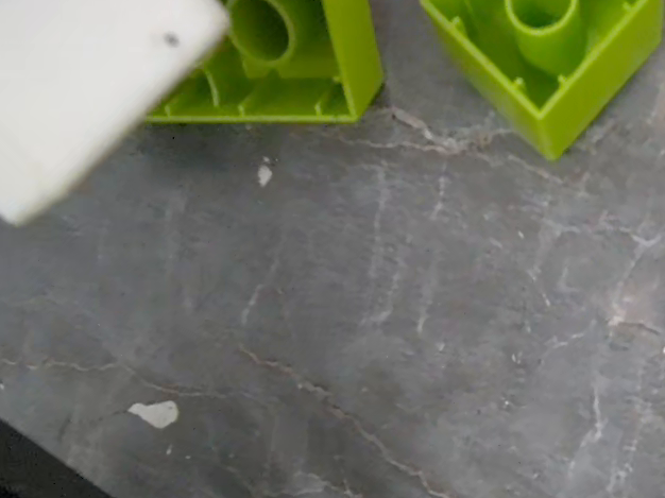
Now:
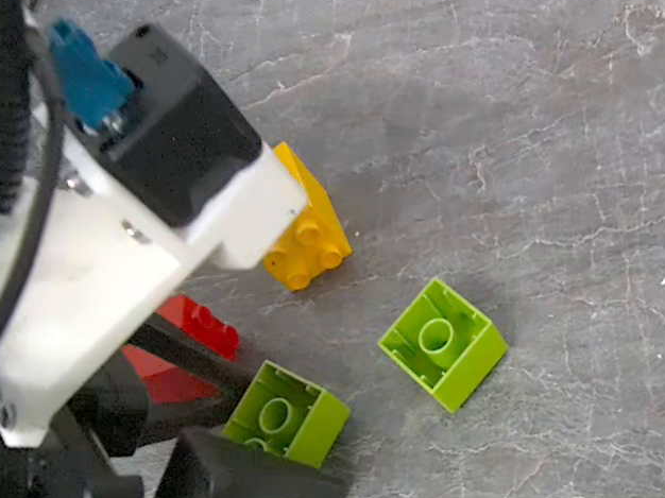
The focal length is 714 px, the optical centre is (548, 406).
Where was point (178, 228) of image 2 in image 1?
moved
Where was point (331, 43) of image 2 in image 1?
out of view
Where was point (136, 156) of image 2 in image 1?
moved
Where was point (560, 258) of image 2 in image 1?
out of view
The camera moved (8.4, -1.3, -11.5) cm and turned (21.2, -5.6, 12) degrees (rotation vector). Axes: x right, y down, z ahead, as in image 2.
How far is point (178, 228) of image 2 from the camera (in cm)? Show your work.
In image 1: it moved, so can't triangulate
Depth by eye ≈ 17.3 cm
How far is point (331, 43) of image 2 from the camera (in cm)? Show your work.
In image 1: out of view, so can't triangulate
Depth by eye ≈ 35.9 cm
